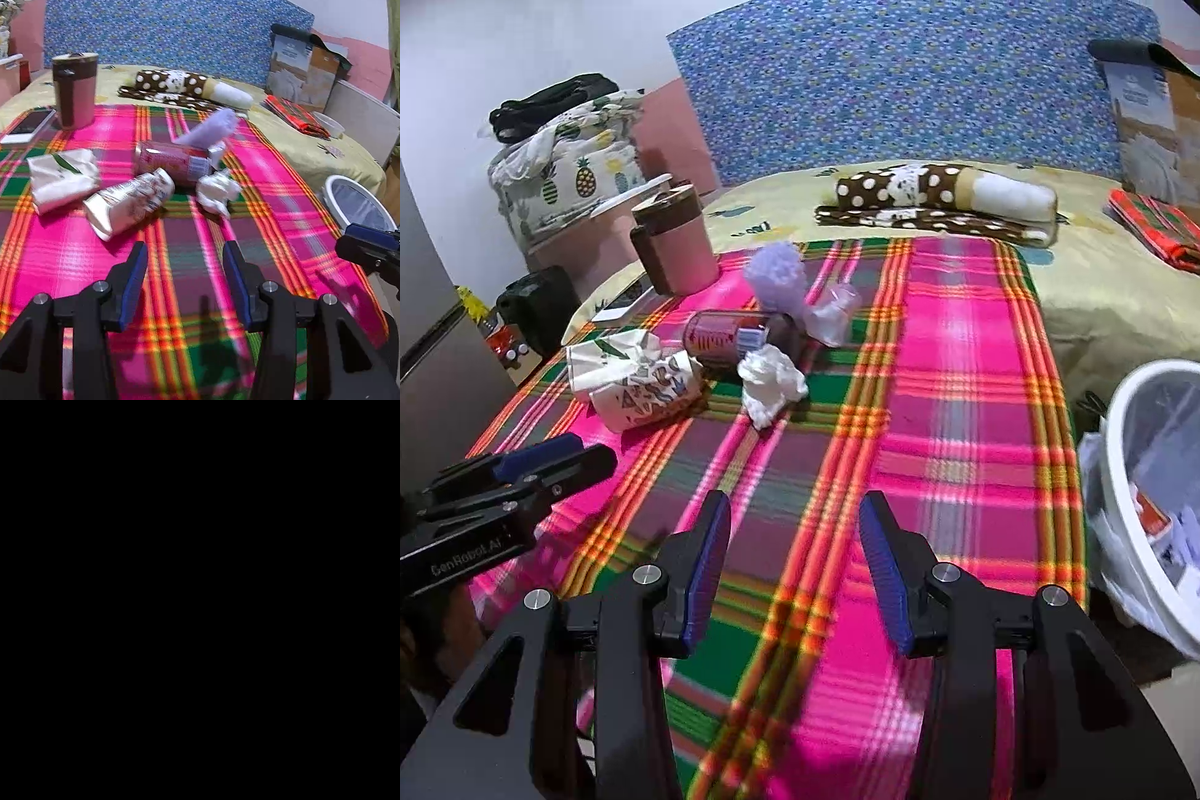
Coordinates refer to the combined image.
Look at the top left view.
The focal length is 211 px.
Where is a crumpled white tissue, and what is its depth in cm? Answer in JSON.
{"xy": [217, 193], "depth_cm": 22.0}
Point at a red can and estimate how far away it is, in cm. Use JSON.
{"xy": [173, 162], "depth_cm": 23.1}
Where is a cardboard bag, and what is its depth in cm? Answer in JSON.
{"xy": [303, 73], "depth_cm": 97.5}
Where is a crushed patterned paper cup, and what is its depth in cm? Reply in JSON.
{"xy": [129, 203], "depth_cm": 16.7}
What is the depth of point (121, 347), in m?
0.116
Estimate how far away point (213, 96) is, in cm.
71.5
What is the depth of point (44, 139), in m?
0.294
